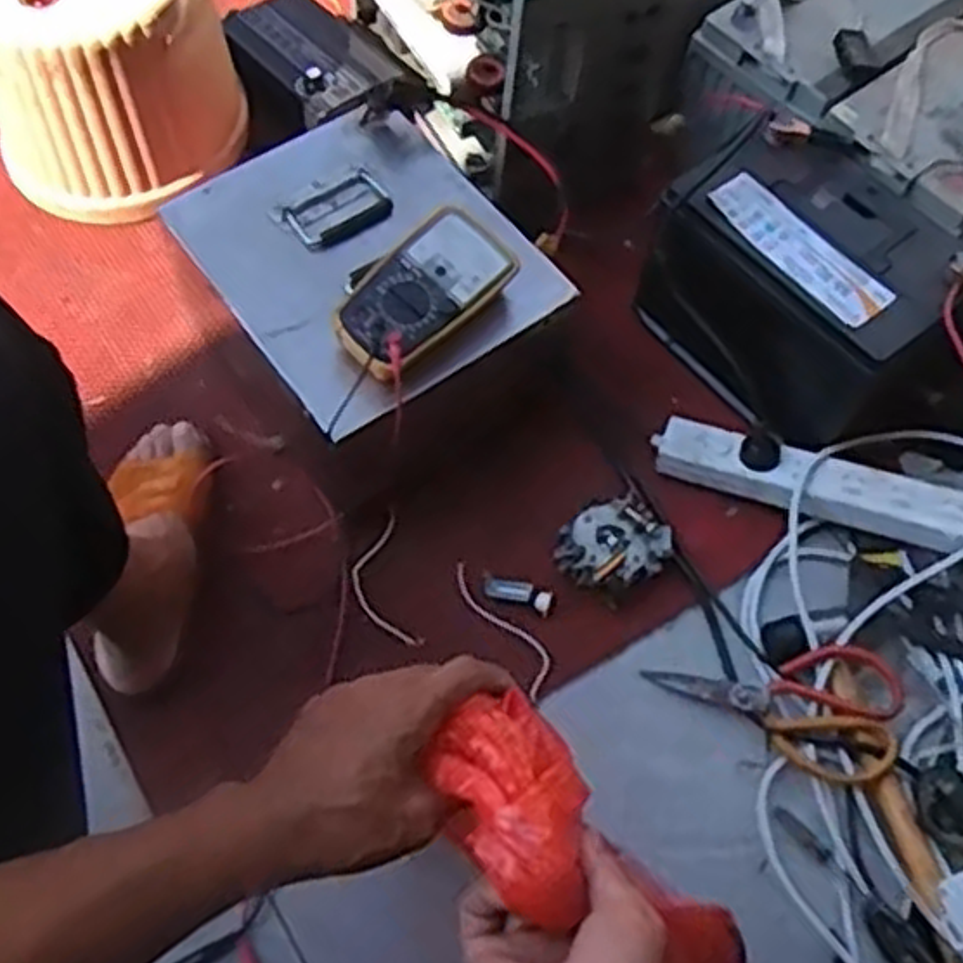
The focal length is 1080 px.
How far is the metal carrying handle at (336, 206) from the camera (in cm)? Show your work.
Endpoints: (294, 233), (384, 189)
Real size ≈ 9.5 cm
Size in the image = sqrt((384 - 294)^2 + (233 - 189)^2) = 100 px
Depth = focal length * real size / size in the image = 1080 * 9.5 / 100 = 102.6 cm
